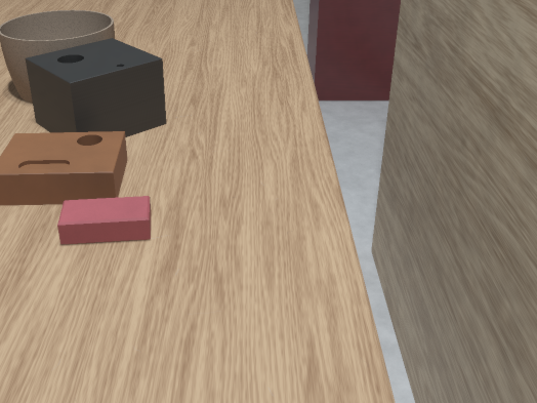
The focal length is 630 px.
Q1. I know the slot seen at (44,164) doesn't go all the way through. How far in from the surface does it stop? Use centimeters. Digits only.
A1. 0.3

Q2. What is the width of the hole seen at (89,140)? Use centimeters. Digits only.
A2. 2.0

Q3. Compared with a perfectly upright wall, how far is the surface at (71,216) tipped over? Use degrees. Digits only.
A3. 89

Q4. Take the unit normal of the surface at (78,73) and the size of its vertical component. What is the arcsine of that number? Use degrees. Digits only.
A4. 90

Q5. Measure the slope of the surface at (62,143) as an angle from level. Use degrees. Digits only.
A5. 0

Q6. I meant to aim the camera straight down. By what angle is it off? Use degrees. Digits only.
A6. 59

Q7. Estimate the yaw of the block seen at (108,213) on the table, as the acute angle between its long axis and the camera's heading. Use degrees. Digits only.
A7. 81

